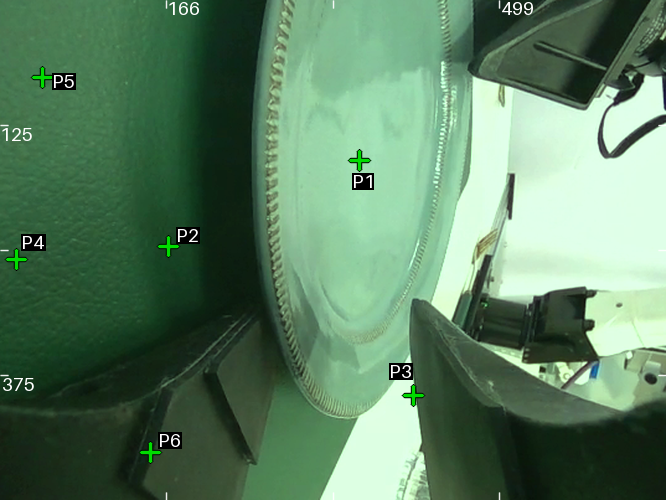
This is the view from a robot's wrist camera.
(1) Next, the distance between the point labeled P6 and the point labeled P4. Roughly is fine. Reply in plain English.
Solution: Straight line: 0.04 metres.
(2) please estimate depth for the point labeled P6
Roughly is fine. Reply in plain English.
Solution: Somewhere near 0.07 metres.
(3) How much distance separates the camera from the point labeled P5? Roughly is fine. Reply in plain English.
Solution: It's about 0.08 metres away.
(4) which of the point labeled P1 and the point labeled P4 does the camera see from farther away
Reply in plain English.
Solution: I think the point labeled P1.
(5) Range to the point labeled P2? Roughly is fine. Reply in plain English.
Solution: Roughly 0.11 metres.
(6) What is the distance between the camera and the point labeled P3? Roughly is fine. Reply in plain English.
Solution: Looks like 0.38 metres.
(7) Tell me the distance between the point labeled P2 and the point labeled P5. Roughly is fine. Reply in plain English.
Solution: They're about 0.04 metres apart.
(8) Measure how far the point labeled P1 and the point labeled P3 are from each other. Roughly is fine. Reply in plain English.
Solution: It's about 0.24 metres.
